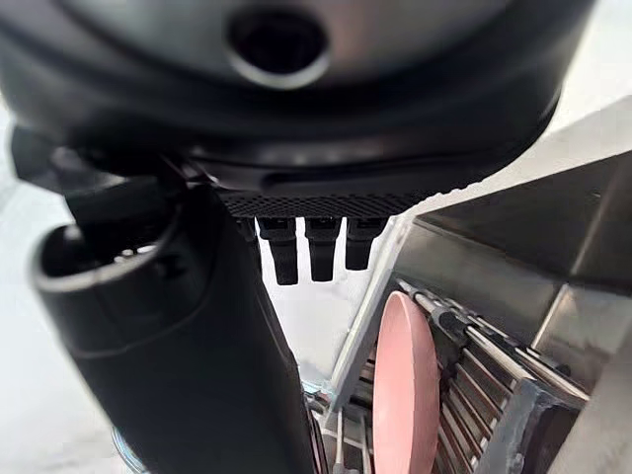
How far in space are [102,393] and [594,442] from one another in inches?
4.38

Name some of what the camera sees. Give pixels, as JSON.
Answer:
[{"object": "plate", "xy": [405, 394]}]

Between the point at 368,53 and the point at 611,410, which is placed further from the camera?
the point at 611,410

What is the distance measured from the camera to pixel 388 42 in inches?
1.70

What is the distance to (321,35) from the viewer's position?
4.2 cm

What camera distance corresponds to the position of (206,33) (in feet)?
0.13

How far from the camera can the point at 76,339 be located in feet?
0.16

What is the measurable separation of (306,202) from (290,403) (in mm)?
50

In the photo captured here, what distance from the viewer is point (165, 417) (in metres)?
0.06

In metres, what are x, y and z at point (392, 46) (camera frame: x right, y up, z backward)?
(0.011, 0.029, -0.044)

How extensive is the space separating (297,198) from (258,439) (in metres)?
0.06

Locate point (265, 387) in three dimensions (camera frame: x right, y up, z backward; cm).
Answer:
(-1.0, -2.9, -6.2)

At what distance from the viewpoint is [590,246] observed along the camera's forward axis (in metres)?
0.19

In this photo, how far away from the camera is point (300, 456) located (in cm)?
7.5

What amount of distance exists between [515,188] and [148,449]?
0.20 meters

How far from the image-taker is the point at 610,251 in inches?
7.64

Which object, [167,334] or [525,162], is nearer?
[167,334]

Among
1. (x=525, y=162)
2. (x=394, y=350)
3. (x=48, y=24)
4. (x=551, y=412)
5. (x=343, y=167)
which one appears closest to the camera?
(x=48, y=24)
